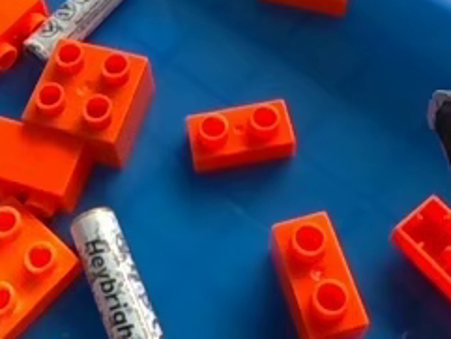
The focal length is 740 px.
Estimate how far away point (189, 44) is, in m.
0.25
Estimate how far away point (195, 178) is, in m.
0.22
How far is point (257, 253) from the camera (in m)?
0.20
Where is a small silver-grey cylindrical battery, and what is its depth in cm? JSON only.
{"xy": [130, 321], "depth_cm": 18.4}
